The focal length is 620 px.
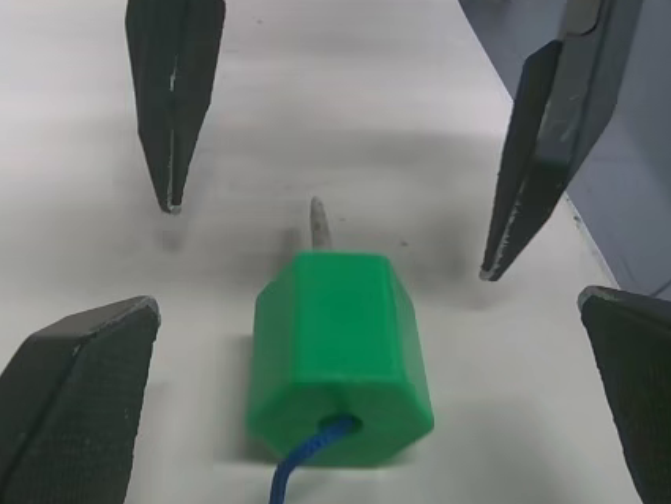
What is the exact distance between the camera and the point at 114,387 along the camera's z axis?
0.080m

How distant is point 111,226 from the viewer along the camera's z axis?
0.492 ft

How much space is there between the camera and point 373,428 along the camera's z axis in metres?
0.104

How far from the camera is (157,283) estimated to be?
0.140m

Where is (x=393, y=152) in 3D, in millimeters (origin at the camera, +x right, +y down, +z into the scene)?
(17, -29, 185)

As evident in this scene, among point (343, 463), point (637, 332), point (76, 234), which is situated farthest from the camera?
point (76, 234)

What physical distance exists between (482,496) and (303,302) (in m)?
0.048

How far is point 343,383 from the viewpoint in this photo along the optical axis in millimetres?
95

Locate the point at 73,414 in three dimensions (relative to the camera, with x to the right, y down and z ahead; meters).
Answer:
(-0.029, 0.018, 0.067)

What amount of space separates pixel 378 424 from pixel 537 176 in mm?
58

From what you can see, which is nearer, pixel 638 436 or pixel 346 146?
pixel 638 436

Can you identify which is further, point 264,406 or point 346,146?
point 346,146

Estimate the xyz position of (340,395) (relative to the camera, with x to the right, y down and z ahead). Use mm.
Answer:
(1, 22, 97)

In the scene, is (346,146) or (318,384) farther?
(346,146)

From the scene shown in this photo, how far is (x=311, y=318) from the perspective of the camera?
0.339 ft

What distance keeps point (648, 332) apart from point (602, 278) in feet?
0.247

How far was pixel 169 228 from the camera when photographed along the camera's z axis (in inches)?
6.00

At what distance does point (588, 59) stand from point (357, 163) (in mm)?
73

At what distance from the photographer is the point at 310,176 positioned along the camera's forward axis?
0.568 ft

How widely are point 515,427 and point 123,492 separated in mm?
75

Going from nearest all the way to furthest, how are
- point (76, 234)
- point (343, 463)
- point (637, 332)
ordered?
point (637, 332) < point (343, 463) < point (76, 234)

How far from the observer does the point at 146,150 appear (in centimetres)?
13.2

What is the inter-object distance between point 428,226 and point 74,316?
100mm
